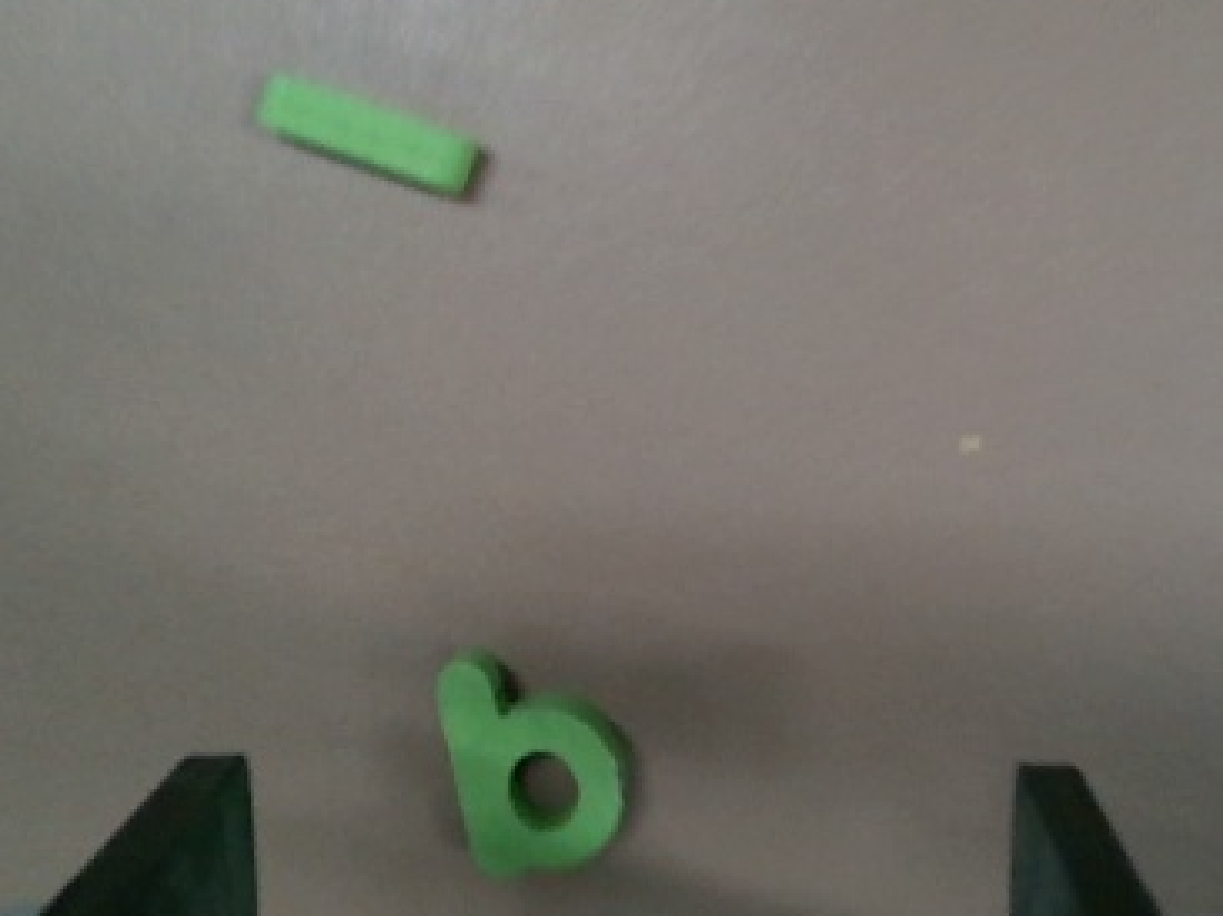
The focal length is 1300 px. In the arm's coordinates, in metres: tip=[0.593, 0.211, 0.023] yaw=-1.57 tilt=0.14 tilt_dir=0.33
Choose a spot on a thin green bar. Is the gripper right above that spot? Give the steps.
Thin green bar: pixel (309, 115)
Where the gripper would land: (666, 727)
Offset right in the image ≈ -0.050 m
Offset up in the image ≈ 0.092 m
Image right, in the arm's axes = (cos(yaw), sin(yaw)) = (cos(-1.57), sin(-1.57)) = (0.001, -1.000)
Image up, in the arm's axes = (-sin(yaw), cos(yaw)) = (1.000, 0.001)
Move = offset right × image right + offset up × image up = -0.050 × (0.001, -1.000) + 0.092 × (1.000, 0.001) = (0.092, 0.050) m
New position = tip + move = (0.593, 0.211) + (0.092, 0.050) = (0.685, 0.261) m
Length of the move = √(0.092² + 0.050²) = 0.105 m
Lined up (within 0.02 m)? 0.105 ≥ 0.02, so no
